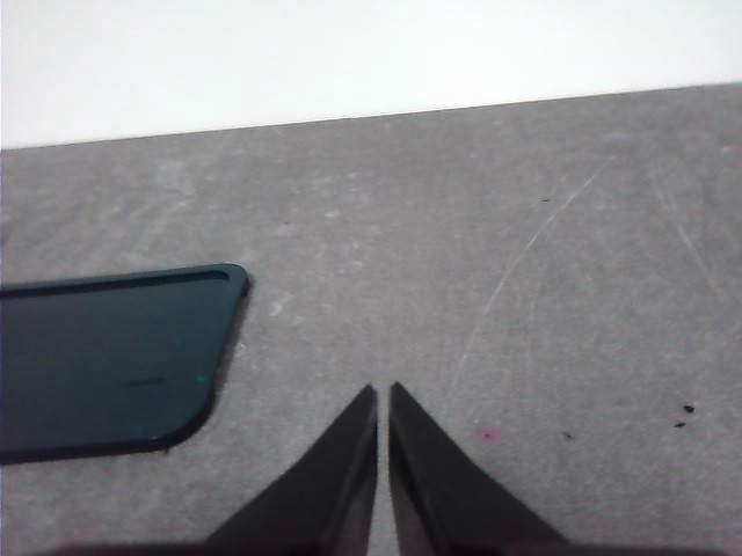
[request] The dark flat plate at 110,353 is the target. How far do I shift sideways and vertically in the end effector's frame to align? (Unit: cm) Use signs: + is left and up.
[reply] [+16.6, -8.9]
